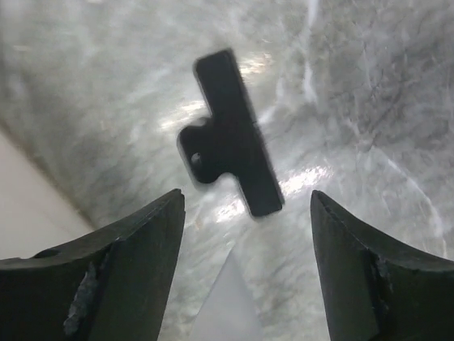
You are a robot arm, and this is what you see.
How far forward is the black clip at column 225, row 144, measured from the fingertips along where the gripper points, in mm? 46
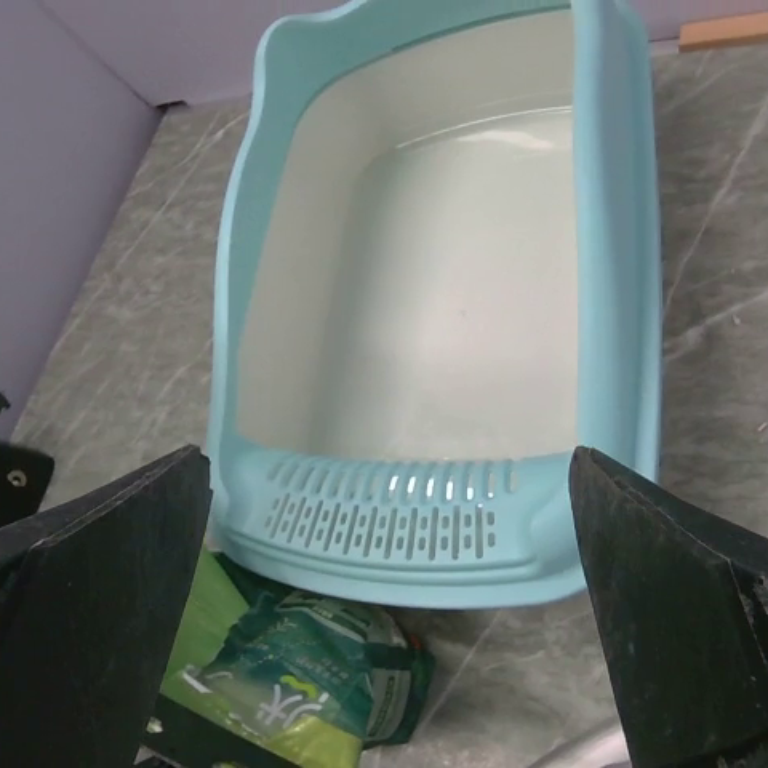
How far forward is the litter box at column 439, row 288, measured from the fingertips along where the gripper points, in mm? 341
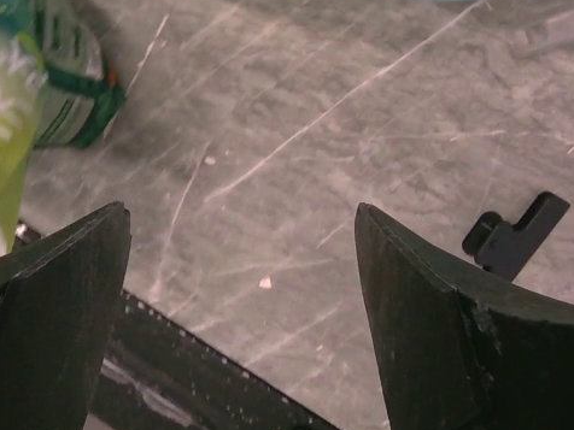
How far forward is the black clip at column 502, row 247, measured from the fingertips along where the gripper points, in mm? 80
